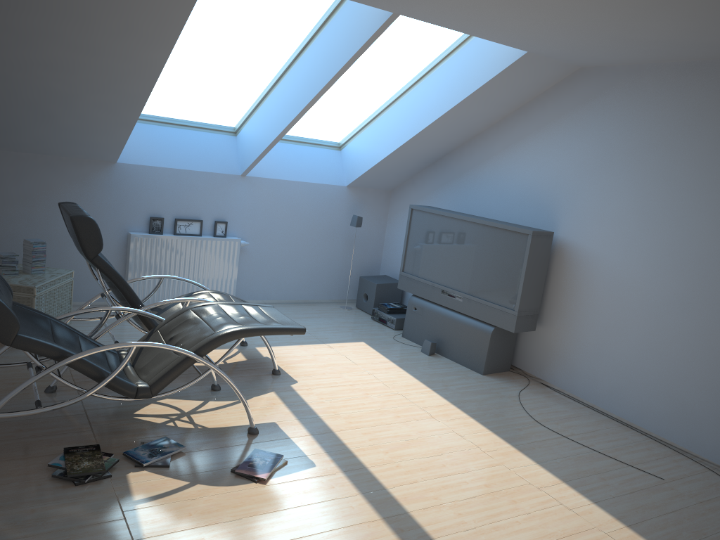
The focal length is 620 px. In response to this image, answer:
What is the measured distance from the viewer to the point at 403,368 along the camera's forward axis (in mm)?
5843

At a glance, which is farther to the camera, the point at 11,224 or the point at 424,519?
the point at 11,224

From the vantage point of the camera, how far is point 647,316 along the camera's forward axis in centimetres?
504

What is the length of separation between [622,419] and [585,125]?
2.58 metres

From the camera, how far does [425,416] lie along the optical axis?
4801 mm

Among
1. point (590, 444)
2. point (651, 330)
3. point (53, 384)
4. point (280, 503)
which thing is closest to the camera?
point (280, 503)

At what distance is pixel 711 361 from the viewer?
461cm

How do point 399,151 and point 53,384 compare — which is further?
point 399,151

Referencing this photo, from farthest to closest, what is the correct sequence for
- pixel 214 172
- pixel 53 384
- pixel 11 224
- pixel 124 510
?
pixel 214 172
pixel 11 224
pixel 53 384
pixel 124 510

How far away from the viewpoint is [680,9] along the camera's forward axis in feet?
11.6

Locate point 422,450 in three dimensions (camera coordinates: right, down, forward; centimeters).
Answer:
(43, 122, 423)

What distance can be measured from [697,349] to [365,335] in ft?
10.7

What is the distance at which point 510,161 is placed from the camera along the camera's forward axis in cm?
635

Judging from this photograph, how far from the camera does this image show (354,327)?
7.03 m

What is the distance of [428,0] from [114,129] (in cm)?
317

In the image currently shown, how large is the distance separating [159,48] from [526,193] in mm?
3606

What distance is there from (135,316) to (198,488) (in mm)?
1764

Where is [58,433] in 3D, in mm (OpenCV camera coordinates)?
(-1836, 996, 3800)

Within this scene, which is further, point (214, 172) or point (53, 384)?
point (214, 172)

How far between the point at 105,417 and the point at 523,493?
2.71m

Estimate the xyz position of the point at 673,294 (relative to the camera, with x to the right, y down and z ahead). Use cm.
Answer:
(245, 19, 486)

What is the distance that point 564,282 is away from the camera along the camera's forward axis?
5747 millimetres

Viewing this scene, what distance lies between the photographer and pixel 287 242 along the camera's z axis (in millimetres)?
7521
